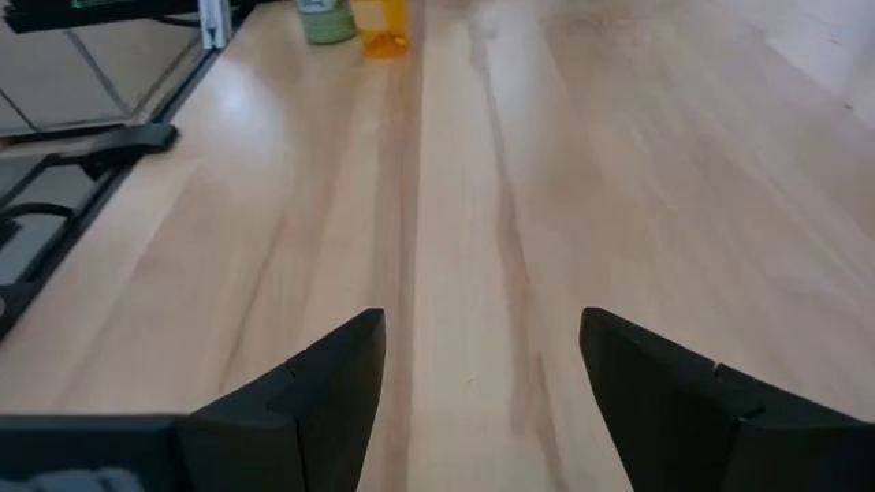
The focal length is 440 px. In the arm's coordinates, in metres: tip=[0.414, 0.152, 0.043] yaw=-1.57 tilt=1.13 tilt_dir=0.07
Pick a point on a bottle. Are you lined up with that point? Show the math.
Bottle: pixel (375, 34)
Going straight down, the gripper lands at: (493, 413)
Offset right in the picture ≈ -0.066 m
Offset up in the picture ≈ 0.283 m
Picture right, in the arm's axes = (cos(yaw), sin(yaw)) = (cos(-1.57), sin(-1.57)) = (0.001, -1.000)
Picture up, in the arm's axes = (-sin(yaw), cos(yaw)) = (1.000, 0.001)
Move = offset right × picture right + offset up × picture up = -0.066 × (0.001, -1.000) + 0.283 × (1.000, 0.001) = (0.283, 0.066) m
Target = tip + move = (0.414, 0.152) + (0.283, 0.066) = (0.697, 0.218) m
Length of the move = √(0.283² + 0.066²) = 0.291 m
Lined up (within 0.02 m)? 0.291 ≥ 0.02, so no
